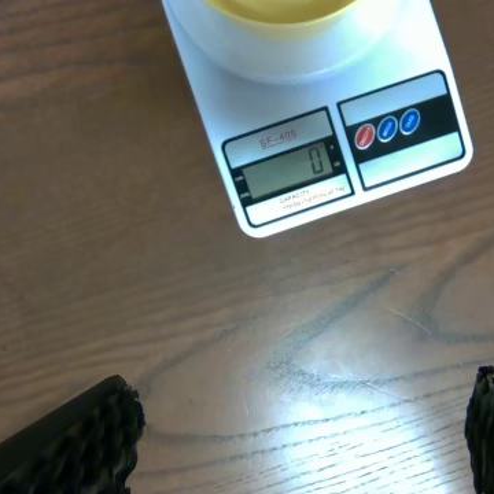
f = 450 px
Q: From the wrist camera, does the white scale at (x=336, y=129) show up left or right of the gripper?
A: right
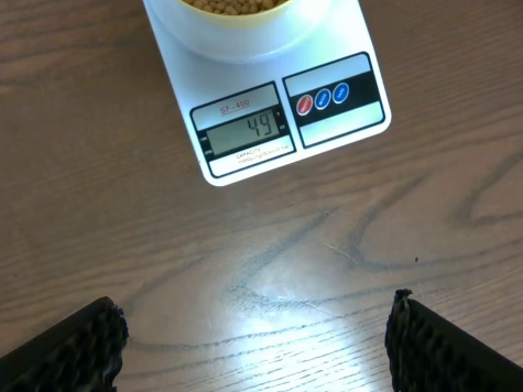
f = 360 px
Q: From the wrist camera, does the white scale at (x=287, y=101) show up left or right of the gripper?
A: right
